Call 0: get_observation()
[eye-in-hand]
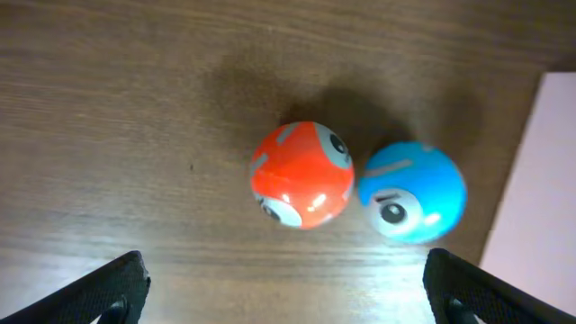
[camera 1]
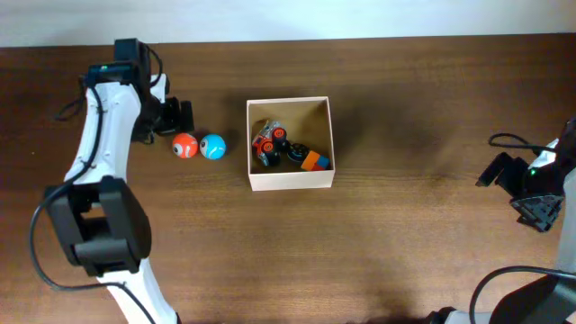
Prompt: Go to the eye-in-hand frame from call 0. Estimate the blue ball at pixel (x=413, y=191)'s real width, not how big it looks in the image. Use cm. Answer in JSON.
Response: {"result_cm": 5.4}

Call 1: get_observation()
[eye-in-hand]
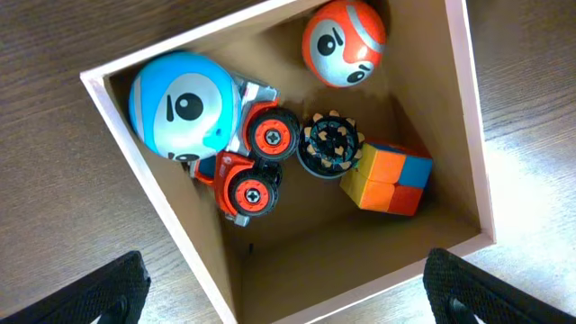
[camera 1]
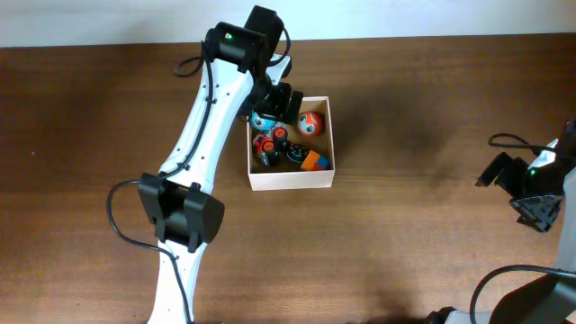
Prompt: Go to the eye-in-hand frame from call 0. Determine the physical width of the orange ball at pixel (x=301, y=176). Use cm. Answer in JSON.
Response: {"result_cm": 5.4}

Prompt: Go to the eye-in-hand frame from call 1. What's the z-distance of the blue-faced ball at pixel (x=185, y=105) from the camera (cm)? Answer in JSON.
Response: {"result_cm": 14.1}

